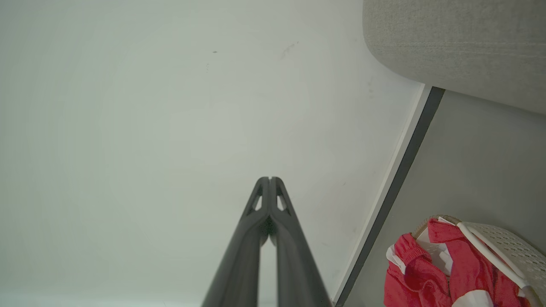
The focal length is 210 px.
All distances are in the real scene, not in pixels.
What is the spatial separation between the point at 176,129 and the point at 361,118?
19.76 inches

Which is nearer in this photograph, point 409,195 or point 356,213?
point 409,195

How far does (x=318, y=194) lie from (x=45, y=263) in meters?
1.078

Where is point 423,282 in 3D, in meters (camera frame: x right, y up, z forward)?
(0.320, -0.239, 0.418)

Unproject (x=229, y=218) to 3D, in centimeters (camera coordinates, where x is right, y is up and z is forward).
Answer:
(-14.3, -16.8, 70.9)

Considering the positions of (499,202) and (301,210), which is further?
(301,210)

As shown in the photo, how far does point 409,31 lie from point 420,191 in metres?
0.522

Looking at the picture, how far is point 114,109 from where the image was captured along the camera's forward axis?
1.678 feet

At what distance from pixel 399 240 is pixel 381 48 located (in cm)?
40.0

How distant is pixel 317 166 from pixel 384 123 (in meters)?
0.223

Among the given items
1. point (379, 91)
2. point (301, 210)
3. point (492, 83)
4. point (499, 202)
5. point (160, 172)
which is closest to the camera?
point (492, 83)

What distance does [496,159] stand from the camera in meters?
0.409

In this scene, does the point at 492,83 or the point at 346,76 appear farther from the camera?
the point at 346,76

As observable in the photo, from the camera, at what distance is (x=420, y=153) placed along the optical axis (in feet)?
2.016

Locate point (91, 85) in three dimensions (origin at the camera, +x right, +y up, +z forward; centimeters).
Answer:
(-43.1, 20.0, 47.8)

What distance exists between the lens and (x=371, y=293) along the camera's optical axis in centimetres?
80.1

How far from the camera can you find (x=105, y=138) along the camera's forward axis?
1.784ft

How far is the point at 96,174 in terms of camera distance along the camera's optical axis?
23.25 inches

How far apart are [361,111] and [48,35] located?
756mm

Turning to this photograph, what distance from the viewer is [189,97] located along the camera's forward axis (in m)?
0.512

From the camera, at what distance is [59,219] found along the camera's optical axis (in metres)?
0.657

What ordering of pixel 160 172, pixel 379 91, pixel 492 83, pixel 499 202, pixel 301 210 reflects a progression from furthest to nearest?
pixel 301 210
pixel 160 172
pixel 379 91
pixel 499 202
pixel 492 83

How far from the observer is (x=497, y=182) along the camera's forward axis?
1.330 feet
